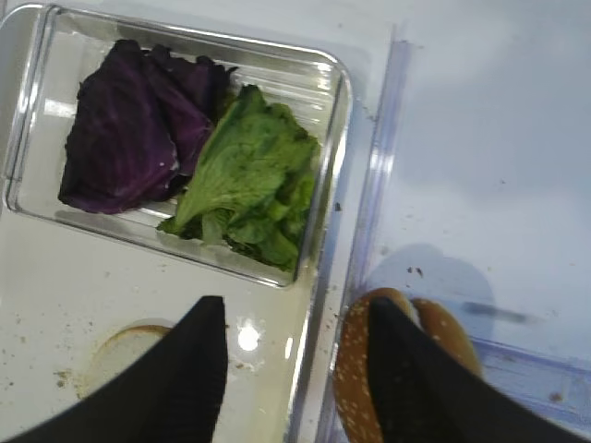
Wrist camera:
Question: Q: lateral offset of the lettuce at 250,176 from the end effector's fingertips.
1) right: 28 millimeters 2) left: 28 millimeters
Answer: 2

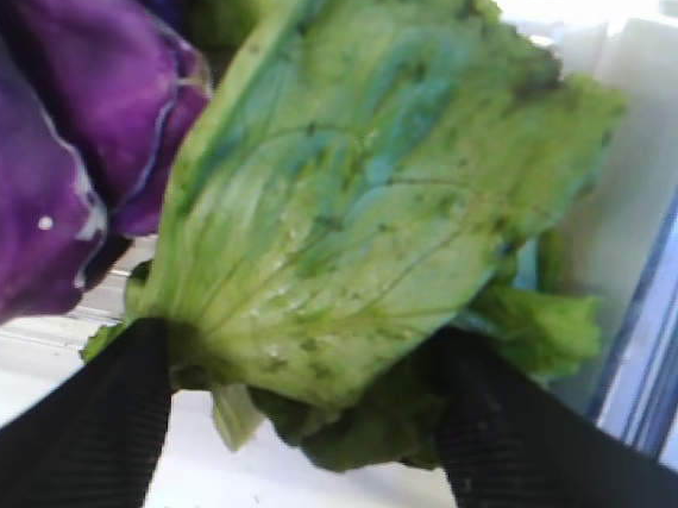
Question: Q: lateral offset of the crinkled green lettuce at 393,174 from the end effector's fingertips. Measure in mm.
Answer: Right: 15 millimeters

